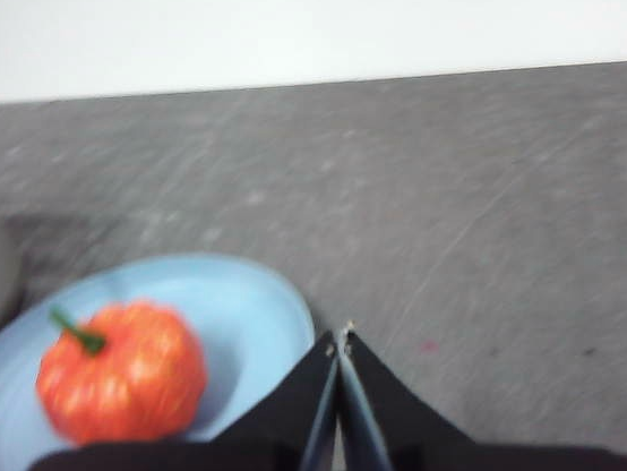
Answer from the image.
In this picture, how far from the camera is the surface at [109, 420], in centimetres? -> Depth: 23.7 centimetres.
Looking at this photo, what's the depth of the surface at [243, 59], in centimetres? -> Approximately 75.8 centimetres.
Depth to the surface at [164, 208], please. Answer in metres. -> It's about 0.487 metres away.
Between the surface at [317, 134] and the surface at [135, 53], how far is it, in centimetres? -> Just about 35.6 centimetres.
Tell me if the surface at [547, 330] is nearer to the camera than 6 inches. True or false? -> false
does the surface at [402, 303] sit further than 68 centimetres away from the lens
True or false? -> false
